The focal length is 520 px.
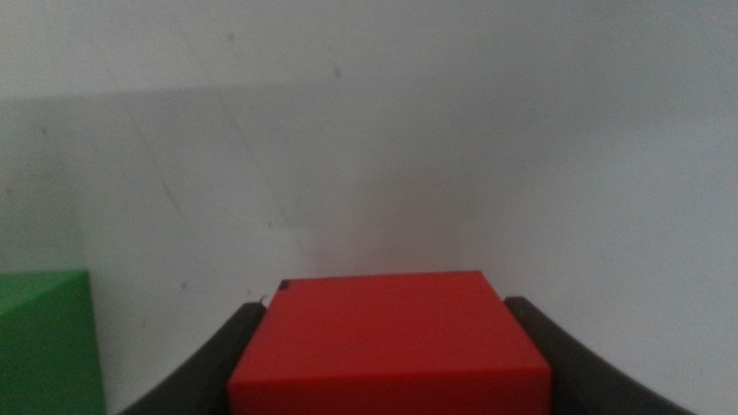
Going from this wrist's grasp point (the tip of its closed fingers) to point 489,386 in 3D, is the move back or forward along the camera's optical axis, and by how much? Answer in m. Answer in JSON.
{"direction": "back", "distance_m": 0.021}

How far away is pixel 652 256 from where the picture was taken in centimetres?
14.9

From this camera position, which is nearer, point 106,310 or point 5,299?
point 5,299

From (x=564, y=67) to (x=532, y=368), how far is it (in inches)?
3.37

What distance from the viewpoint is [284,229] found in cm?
14.6

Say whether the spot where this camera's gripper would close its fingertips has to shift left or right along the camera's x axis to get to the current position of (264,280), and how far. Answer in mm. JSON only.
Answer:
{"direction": "left", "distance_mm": 35}

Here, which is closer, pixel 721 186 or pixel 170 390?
pixel 170 390

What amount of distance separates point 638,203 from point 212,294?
122mm

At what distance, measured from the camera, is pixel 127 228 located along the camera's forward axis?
0.15 meters

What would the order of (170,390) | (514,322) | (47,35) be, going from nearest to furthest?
(170,390) → (514,322) → (47,35)

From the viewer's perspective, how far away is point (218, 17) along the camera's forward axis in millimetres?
140

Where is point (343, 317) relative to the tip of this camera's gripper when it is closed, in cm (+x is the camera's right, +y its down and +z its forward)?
(-1.1, -0.4, 0.1)

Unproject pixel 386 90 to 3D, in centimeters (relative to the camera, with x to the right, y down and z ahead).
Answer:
(0.3, -3.2, 14.1)

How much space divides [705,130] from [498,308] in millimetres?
79

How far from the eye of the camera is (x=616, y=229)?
0.483ft

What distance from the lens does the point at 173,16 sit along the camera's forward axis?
0.461 feet

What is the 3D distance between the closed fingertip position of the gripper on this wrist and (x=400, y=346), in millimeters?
12

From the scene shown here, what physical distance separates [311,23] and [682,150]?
107mm

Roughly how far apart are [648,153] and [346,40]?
0.09m

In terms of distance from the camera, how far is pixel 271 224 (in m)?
0.15

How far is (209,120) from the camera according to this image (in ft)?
0.47

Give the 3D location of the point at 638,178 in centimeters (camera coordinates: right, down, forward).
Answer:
(7.3, -0.9, 14.5)

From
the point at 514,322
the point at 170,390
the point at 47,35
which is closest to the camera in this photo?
the point at 170,390

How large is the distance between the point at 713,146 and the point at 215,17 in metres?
0.14

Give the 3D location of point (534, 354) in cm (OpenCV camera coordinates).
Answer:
(2.8, 2.6, 9.3)

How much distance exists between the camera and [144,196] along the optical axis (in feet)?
0.48

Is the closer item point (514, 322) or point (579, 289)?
point (514, 322)
